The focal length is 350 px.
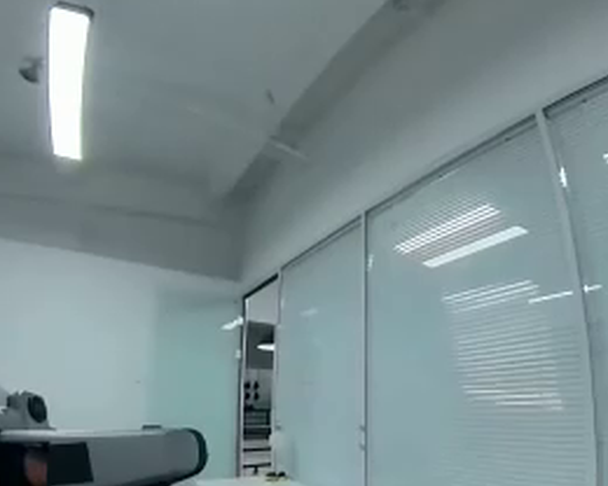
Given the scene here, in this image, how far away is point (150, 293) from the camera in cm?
336.6

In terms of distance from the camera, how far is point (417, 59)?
2.033 meters

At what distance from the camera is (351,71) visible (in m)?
2.598

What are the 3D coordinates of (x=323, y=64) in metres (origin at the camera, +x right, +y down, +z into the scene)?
(0.106, -1.212, 2.349)

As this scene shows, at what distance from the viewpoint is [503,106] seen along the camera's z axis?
1.379 meters

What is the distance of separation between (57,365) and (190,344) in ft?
4.035

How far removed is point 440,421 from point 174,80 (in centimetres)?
278.5

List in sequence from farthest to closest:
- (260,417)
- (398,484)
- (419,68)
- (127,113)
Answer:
(260,417) → (127,113) → (419,68) → (398,484)

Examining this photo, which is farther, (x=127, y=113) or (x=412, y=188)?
(x=127, y=113)

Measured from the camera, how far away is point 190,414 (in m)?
3.037

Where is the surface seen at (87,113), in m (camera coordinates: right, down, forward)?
(-1.828, -1.135, 2.853)

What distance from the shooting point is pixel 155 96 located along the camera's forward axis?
8.923 feet

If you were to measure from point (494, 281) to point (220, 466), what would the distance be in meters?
3.042

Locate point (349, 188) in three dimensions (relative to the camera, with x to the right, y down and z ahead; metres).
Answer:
(0.290, -0.362, 2.314)

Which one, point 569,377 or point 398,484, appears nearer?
point 569,377

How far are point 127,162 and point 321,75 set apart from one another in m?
2.103

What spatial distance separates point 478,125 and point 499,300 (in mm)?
823

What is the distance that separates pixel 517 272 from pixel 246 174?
314.0 centimetres

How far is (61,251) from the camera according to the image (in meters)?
3.161

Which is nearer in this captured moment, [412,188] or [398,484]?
[398,484]

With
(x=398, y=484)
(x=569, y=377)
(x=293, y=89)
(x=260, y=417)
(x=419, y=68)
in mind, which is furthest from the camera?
(x=260, y=417)

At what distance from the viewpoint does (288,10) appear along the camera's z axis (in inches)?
79.79

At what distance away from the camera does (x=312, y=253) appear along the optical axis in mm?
2553
